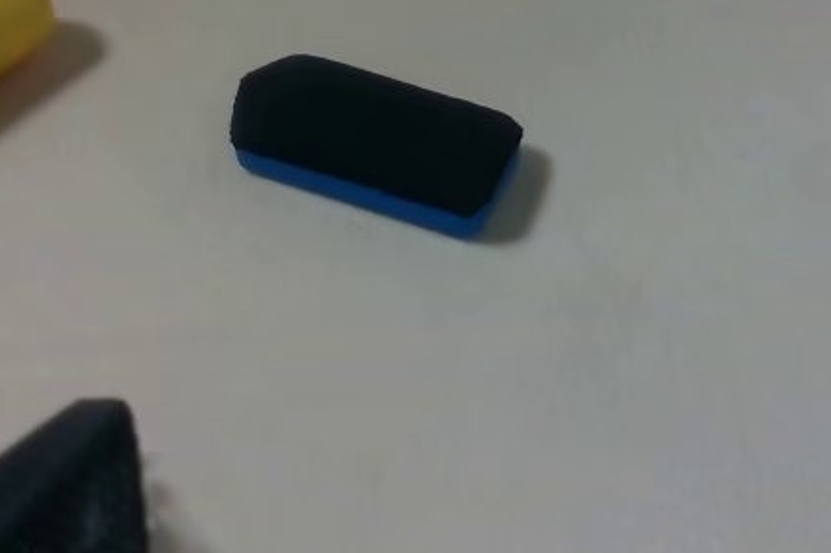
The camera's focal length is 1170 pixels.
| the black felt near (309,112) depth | 48.3 cm |
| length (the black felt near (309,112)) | 11.6 cm |
